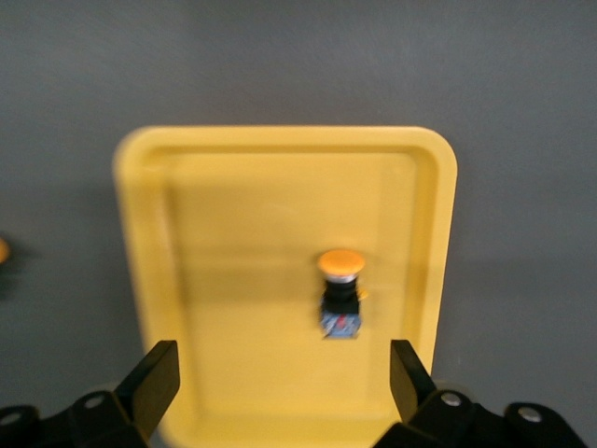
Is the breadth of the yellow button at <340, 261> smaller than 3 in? yes
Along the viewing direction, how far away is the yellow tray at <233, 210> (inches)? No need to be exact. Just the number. 13
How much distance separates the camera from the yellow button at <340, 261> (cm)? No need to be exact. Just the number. 31
